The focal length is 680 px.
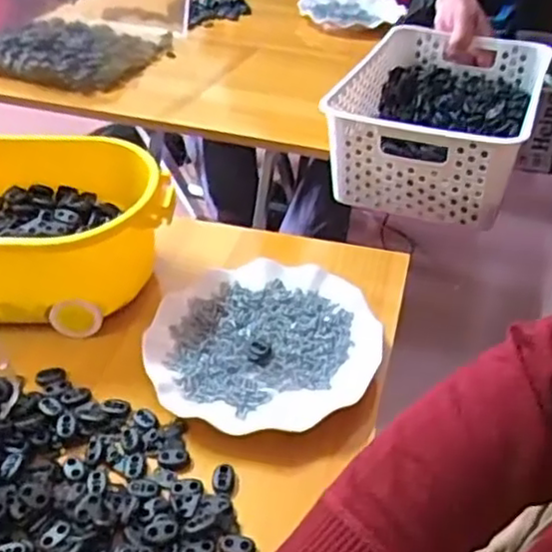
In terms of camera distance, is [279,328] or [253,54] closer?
[279,328]

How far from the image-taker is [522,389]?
1.123 feet

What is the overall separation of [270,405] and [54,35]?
80.9 cm

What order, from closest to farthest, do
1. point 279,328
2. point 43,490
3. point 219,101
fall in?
point 43,490 → point 279,328 → point 219,101

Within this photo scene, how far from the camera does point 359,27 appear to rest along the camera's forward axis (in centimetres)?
116.4

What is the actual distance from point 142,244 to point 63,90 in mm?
504

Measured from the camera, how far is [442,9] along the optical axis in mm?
898

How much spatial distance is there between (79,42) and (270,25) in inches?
13.61

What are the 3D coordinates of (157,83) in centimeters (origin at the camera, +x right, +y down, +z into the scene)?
(-17.2, -28.2, 99.7)

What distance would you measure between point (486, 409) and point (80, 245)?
1.066 feet

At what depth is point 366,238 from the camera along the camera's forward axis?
141.1 cm

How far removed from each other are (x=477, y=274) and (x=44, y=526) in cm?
118.6

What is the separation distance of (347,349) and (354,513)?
21.3 centimetres

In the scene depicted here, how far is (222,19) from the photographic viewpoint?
3.980 feet

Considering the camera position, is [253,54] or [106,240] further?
[253,54]

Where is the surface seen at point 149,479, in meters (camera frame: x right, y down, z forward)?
(-0.085, 0.138, 0.467)

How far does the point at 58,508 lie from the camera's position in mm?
447

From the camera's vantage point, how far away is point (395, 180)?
676 mm

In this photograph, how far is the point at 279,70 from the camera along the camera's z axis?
1.03m

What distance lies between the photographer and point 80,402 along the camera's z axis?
0.52 meters

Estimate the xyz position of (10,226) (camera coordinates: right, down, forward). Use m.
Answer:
(-0.234, -0.045, 0.618)

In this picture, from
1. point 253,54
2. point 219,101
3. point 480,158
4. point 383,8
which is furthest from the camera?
point 383,8
